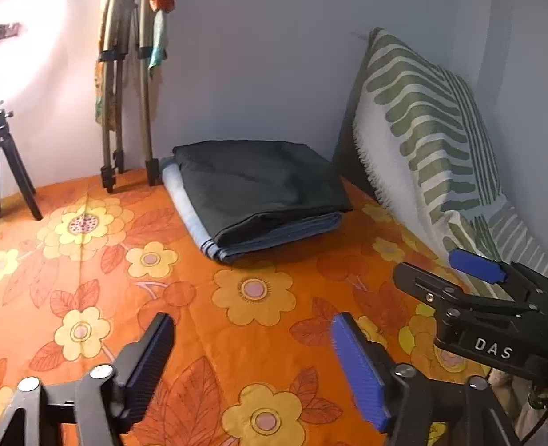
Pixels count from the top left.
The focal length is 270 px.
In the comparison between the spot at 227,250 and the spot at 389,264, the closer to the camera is the spot at 227,250.
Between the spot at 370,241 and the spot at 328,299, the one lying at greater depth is the spot at 370,241.
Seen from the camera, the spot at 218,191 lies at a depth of 37.5 cm.
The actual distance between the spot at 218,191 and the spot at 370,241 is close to 26.4 cm.
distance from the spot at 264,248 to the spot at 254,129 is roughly 35.4 cm
